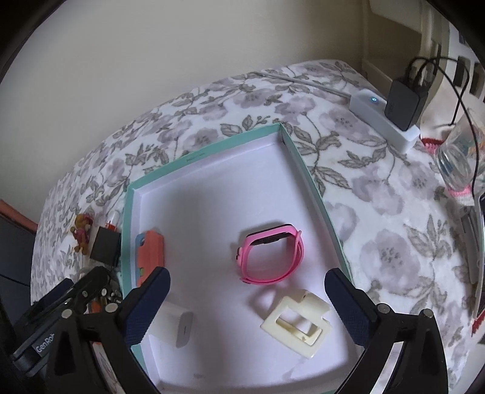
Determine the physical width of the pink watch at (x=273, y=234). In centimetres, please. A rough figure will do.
approximately 6 cm
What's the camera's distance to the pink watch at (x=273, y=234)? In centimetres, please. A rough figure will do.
approximately 16 cm
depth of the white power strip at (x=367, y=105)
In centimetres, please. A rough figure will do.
approximately 19 cm
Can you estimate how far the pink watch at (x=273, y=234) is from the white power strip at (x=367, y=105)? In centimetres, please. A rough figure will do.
approximately 23 cm
